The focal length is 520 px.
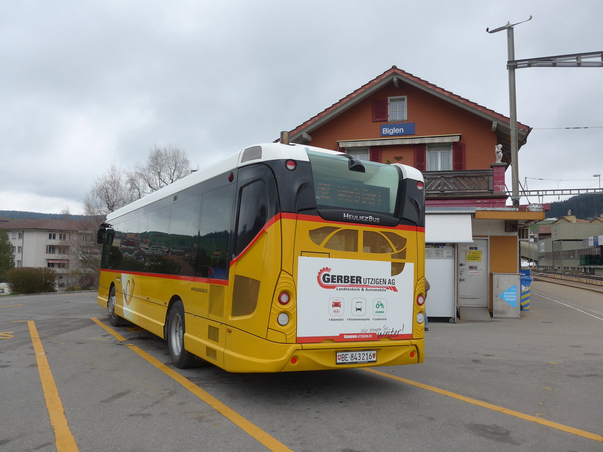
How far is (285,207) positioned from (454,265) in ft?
34.2

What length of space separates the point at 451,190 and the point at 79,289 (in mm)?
34277

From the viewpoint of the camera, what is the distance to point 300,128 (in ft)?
76.9

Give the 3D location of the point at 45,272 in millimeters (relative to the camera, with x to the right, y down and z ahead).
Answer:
(-15492, 2849, 31703)

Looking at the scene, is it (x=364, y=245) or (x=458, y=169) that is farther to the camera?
(x=458, y=169)

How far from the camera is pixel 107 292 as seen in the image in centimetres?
1348

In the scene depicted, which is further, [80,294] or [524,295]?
[80,294]

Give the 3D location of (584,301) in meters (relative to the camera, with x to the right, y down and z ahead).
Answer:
(13.22, 3.53, 24.41)

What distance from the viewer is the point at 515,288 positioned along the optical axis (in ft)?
50.8

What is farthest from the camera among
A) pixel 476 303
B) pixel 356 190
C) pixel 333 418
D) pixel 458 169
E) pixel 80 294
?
pixel 80 294

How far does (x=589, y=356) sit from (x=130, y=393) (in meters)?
7.75

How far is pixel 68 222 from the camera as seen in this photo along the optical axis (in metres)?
76.5

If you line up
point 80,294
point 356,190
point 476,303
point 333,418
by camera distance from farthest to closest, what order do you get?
point 80,294 → point 476,303 → point 356,190 → point 333,418

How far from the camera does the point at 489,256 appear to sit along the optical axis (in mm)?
16859

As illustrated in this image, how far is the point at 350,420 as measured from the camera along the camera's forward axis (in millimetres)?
5199

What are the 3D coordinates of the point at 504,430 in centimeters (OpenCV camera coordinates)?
(191, 193, 492)

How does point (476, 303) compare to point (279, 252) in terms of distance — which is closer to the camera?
point (279, 252)

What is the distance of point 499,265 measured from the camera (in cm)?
1702

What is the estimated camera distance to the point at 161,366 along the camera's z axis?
25.8 feet

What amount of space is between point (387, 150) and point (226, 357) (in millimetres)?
17916

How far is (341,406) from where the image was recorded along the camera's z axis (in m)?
5.75

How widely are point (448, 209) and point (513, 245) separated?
127 inches

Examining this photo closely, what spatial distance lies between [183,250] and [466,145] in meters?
16.7
